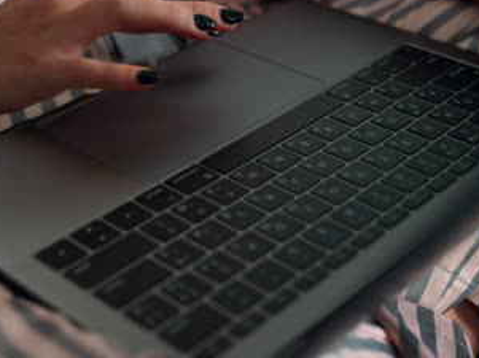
Between the keyboard key @ (271, 134) and the spot at (371, 167), the distance is 5.7 cm.
Of the spot at (147, 280) and the spot at (264, 89), the shallower in depth is the spot at (147, 280).
Between the spot at (264, 89) and the spot at (147, 280), the distance is 16.8 cm.
In camera coordinates, the keyboard key @ (271, 134) has a depth of 65.5 cm.
The camera sees the spot at (371, 167) at a depth of 63.1 cm.
In camera coordinates, the spot at (268, 218) has a depth of 59.7 cm.
